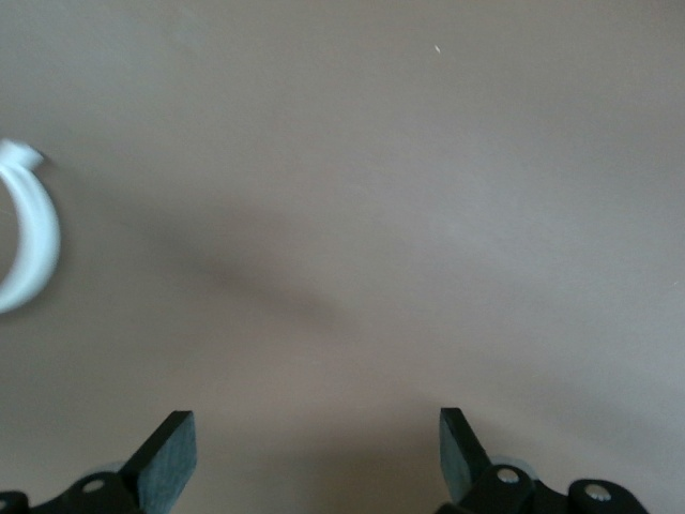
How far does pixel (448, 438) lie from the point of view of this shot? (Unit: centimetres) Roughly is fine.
14
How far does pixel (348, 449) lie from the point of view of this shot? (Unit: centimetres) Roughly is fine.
42
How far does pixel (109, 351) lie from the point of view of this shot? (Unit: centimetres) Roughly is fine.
39
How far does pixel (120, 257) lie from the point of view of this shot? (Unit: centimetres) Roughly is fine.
38
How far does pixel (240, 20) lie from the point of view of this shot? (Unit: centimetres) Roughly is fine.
35
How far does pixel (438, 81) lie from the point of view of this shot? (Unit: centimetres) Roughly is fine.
37
